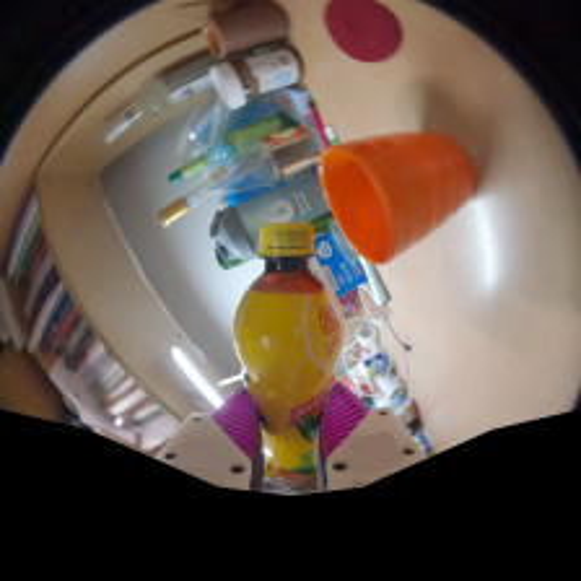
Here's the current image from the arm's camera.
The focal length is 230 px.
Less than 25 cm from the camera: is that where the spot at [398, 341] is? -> No.
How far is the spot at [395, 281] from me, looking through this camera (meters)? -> 0.327 m.
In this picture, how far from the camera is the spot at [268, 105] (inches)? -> 12.4 in.
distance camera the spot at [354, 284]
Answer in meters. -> 0.436 m.
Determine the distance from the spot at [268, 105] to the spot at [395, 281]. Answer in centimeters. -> 39.0 cm.
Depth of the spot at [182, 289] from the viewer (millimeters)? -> 628 mm.
